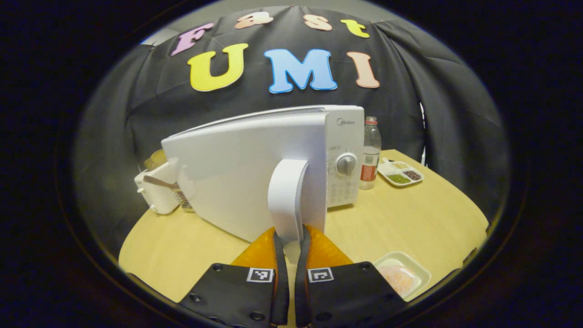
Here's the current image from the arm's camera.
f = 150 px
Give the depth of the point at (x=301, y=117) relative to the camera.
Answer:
9.7 cm
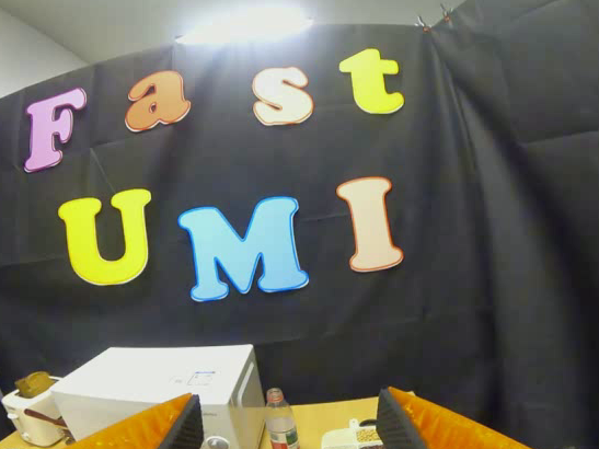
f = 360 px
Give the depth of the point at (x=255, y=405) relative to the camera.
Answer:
66.1 cm
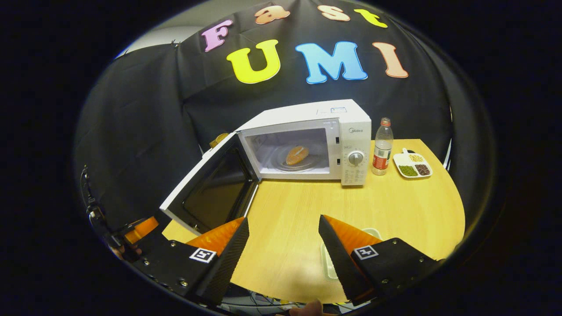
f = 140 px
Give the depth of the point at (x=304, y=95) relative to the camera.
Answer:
66.9 cm
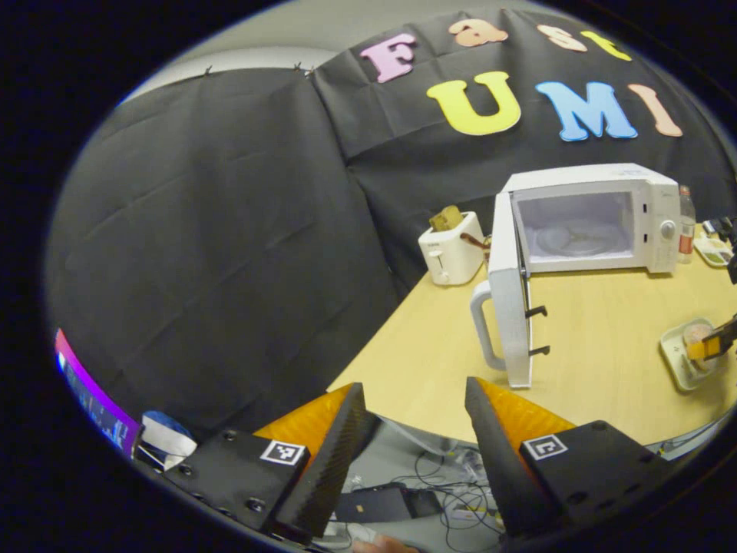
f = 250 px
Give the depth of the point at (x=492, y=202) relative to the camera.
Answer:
87.5 cm
